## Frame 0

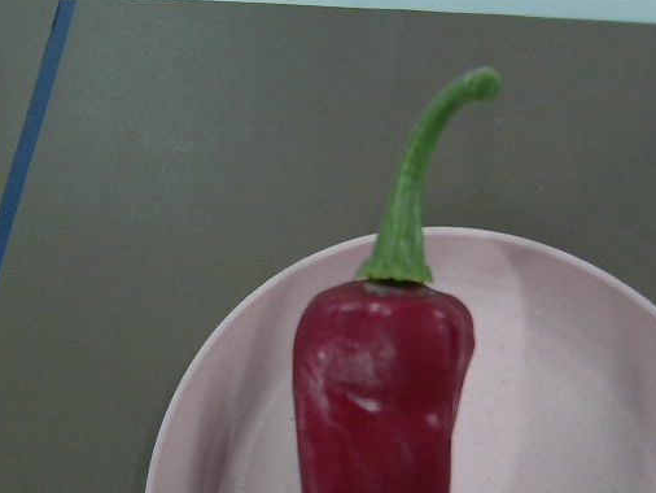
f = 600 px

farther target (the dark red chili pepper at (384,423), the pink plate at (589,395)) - the pink plate
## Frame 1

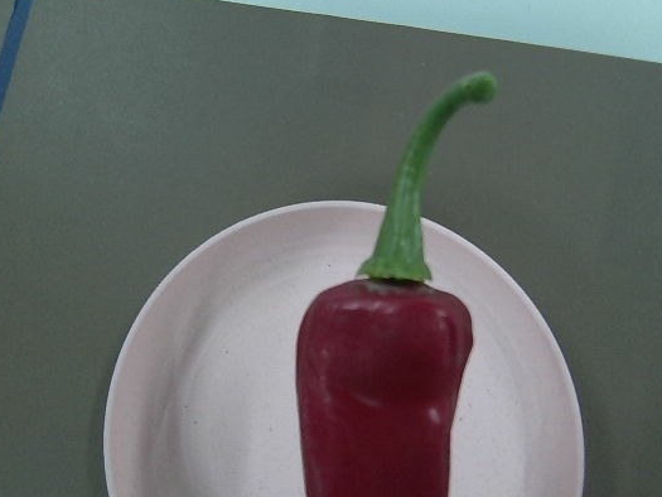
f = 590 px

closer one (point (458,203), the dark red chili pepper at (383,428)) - the dark red chili pepper at (383,428)
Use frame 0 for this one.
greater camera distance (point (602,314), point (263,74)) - point (263,74)
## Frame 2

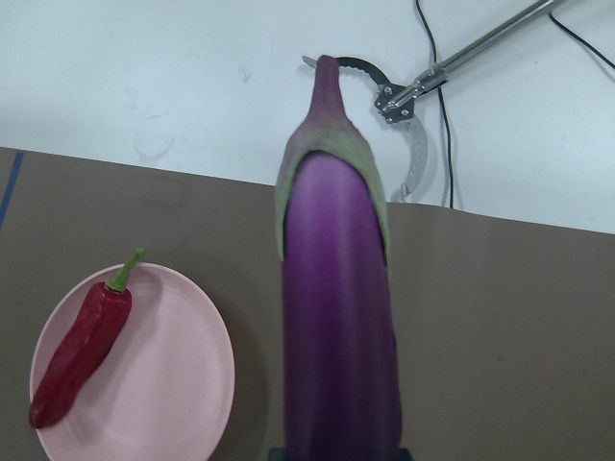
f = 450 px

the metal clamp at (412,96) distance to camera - 522mm
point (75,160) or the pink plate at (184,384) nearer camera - the pink plate at (184,384)
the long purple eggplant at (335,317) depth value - 110mm
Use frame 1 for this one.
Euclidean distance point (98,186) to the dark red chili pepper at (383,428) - 234mm
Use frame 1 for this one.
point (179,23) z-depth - 312mm
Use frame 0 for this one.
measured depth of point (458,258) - 214mm
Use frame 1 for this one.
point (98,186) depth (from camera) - 305mm
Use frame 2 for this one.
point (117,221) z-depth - 464mm
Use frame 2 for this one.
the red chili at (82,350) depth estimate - 382mm
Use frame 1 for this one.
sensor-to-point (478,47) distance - 287mm
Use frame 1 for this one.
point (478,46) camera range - 287mm
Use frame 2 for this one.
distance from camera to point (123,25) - 663mm
